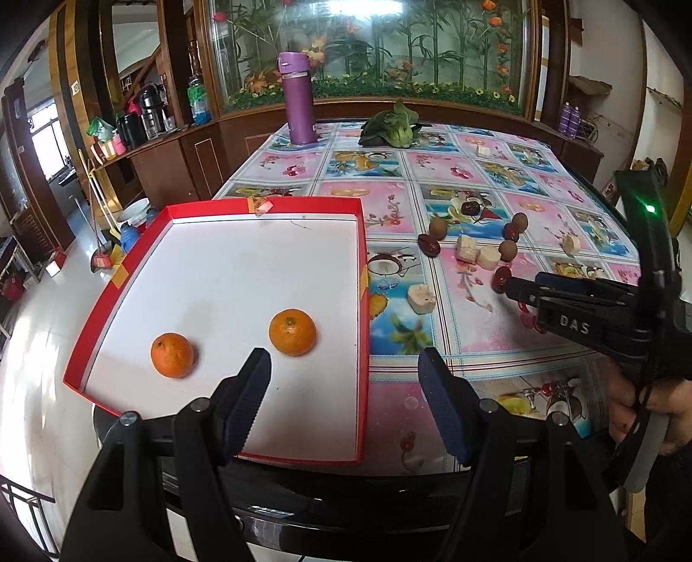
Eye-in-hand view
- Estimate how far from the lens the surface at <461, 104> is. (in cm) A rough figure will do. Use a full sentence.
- Seen from the camera, the surface at <461, 104> lies at a depth of 109 centimetres.
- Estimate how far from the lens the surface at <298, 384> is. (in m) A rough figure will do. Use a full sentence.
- Seen from the camera, the surface at <298, 384> lies at a depth of 0.17 metres.
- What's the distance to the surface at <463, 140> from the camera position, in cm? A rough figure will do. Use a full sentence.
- In this image, the depth of the surface at <463, 140> is roughly 53 centimetres.
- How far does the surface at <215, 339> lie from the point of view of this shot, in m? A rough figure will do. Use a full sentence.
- Looking through the camera, the surface at <215, 339> is about 0.19 metres away.
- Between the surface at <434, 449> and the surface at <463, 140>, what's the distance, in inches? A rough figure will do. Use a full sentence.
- The real-world distance between the surface at <434, 449> and the surface at <463, 140> is approximately 25 inches.
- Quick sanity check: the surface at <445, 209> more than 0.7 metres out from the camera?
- nope
